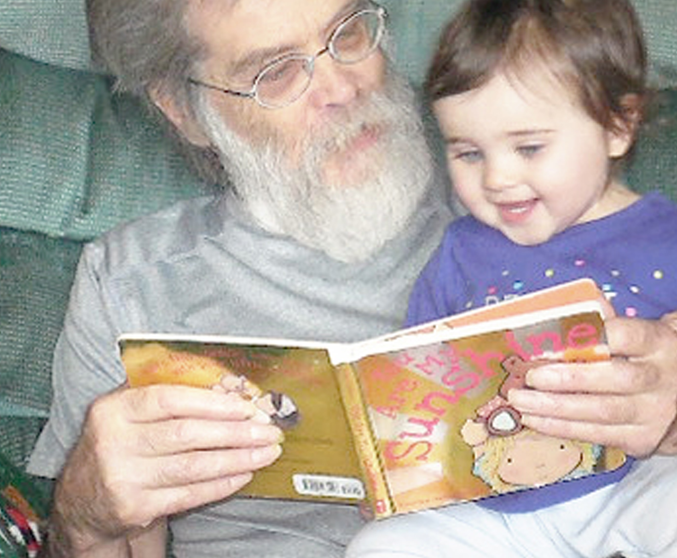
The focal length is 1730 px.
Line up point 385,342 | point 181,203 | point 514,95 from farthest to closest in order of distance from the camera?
point 181,203, point 514,95, point 385,342

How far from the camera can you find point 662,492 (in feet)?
4.71

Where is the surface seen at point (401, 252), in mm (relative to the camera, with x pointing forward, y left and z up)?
(1729, -63, 26)

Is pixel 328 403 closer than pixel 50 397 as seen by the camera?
Yes

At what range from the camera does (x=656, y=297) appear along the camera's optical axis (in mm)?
1544

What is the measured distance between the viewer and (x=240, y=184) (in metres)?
1.73

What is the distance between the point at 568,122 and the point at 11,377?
67 cm

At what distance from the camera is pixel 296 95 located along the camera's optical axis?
1658 mm

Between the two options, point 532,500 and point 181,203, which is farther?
point 181,203

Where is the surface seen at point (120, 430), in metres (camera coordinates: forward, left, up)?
(1.40, 0.17, -0.12)

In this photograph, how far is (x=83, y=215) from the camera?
6.15ft

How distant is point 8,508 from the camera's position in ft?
5.39

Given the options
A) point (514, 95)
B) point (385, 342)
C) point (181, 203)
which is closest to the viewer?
point (385, 342)

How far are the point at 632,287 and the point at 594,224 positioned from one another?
0.07 m

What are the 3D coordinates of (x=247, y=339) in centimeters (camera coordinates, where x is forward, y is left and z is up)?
(129, 7, -4)

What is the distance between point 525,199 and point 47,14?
63cm

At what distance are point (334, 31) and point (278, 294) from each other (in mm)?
263

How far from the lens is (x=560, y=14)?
1550 mm

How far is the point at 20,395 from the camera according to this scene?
1.83 m

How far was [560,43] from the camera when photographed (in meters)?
1.53

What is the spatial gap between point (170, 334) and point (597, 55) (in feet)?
1.48

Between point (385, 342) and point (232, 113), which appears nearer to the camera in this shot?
point (385, 342)

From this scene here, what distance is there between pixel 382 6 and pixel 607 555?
2.05 ft
